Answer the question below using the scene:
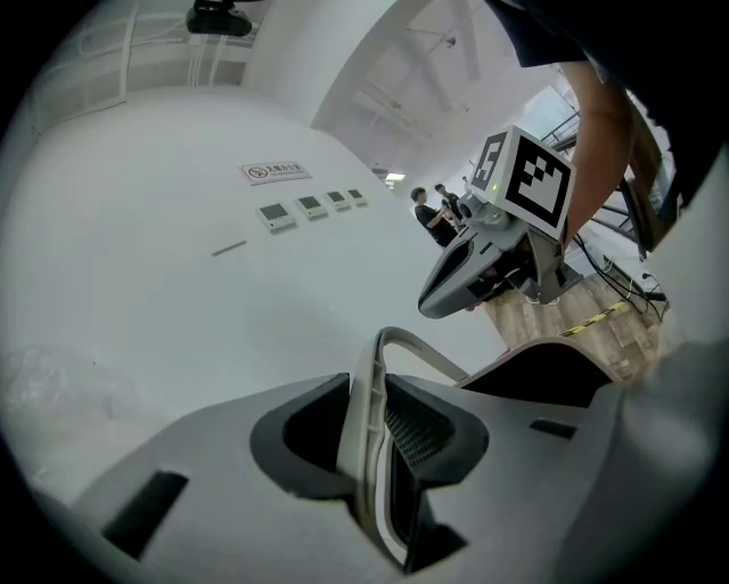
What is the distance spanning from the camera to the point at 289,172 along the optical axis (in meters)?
0.520

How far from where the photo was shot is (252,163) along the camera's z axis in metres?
0.441

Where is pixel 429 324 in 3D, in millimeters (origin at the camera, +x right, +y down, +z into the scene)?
(237, 113, 589)

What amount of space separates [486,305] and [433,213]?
1.763 m

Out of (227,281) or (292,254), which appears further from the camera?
(292,254)

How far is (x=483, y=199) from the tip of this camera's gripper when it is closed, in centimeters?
18.0

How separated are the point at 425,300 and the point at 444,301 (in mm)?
25

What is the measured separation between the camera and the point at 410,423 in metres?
0.072

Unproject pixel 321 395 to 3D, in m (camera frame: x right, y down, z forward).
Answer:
(-0.019, 0.047, 0.071)

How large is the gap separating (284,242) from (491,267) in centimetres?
42.4

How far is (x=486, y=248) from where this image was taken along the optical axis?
5.51 inches

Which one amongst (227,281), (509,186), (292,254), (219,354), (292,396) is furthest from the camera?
(292,254)

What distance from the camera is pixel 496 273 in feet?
0.448

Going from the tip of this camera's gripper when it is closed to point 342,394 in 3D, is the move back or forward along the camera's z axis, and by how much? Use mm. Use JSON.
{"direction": "back", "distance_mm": 23}

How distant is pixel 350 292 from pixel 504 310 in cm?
165.3

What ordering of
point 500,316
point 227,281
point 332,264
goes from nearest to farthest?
point 227,281 → point 332,264 → point 500,316

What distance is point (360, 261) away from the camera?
523 mm

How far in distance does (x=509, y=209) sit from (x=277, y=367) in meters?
0.378

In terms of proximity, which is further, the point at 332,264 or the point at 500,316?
the point at 500,316

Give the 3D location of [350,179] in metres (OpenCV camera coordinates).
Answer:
(-0.065, -0.539, 0.730)

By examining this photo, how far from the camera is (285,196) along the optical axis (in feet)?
1.512

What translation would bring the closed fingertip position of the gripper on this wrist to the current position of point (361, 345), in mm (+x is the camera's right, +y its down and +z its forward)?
(-14, 72, 293)

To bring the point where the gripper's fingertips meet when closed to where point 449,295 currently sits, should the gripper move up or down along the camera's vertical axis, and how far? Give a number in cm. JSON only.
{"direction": "up", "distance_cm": 5.0}

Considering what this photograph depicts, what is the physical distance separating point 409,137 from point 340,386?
5400 millimetres

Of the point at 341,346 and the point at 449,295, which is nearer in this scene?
the point at 449,295

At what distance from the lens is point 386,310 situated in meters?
0.497

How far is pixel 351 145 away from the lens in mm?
3010
